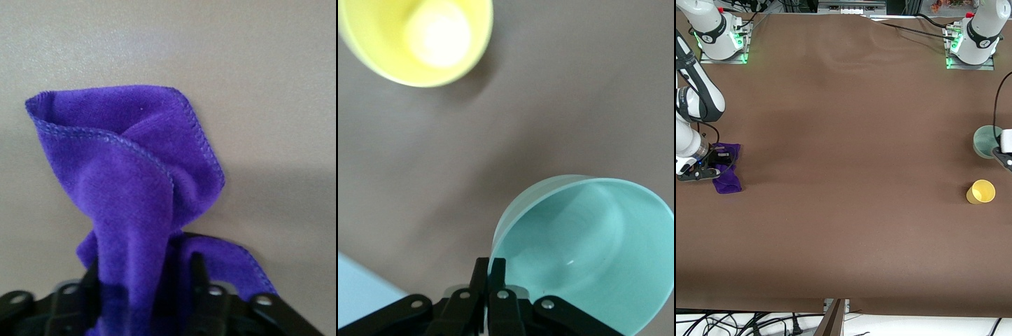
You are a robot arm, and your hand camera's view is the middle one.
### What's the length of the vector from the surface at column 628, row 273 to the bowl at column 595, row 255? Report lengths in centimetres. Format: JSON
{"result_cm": 2.7}

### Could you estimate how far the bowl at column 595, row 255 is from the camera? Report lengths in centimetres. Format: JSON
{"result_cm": 21.3}

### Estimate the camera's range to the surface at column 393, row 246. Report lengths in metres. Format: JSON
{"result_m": 0.267}

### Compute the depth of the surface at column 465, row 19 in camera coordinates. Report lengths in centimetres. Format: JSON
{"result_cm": 20.5}

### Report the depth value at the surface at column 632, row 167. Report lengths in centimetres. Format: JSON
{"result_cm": 26.8}

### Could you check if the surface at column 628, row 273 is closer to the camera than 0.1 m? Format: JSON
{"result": false}

